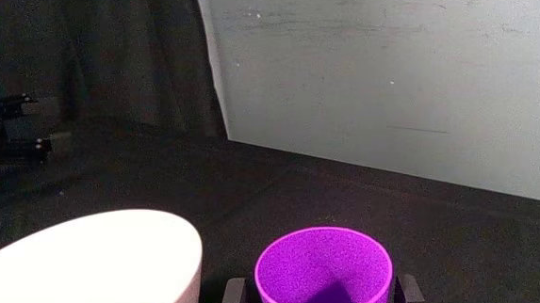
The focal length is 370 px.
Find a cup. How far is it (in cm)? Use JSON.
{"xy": [324, 278], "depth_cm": 21.5}
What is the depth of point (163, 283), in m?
0.247
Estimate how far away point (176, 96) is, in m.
0.929
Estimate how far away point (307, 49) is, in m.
0.795
